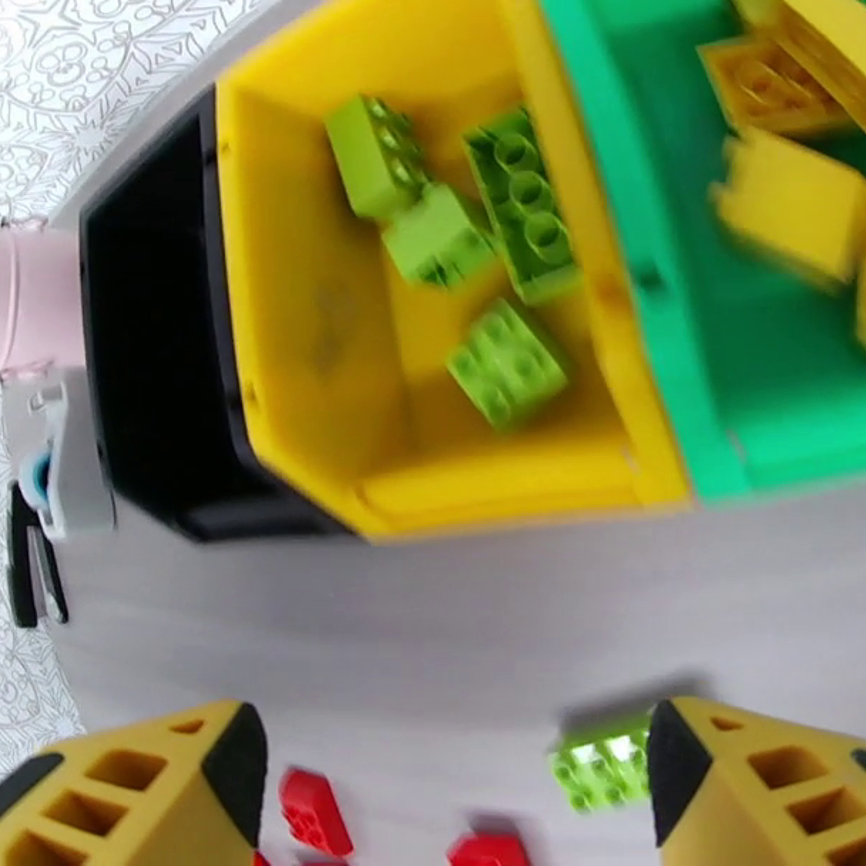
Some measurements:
To widen the gripper's gap from the yellow container located at (326, 385), is a move to the left or to the right needed?
Answer:
right
If the goal is to move the gripper away from the green container located at (641, 241), is the correct sideways direction left or right?
Answer:
left
Suppose the green container located at (641, 241) doesn't move. Would the yellow container located at (326, 385) have to travel farther from the camera or closer to the camera to reach it?
Answer:
closer
